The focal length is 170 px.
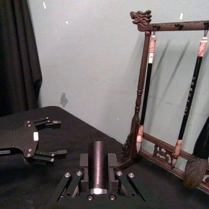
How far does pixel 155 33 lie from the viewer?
1.304ft

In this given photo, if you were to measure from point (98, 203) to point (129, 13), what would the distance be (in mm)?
452

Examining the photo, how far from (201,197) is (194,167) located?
4.90 inches

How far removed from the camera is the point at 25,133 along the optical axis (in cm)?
31.1

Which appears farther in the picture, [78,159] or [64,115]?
[64,115]

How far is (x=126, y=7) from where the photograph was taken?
44.1cm

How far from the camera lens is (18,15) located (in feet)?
2.635

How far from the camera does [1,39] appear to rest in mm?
832

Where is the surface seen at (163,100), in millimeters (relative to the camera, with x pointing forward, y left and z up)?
(423, -139, 9)

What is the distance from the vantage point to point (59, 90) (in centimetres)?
79.7

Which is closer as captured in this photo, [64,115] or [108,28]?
[108,28]

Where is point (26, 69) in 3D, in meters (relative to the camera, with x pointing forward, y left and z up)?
(0.877, 0.415, 0.184)

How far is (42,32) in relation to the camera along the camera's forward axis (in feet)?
2.606

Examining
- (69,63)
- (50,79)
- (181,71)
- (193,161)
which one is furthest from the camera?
(50,79)

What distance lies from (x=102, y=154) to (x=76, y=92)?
563 mm

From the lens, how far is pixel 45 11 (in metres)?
0.728

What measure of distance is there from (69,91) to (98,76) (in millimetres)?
205
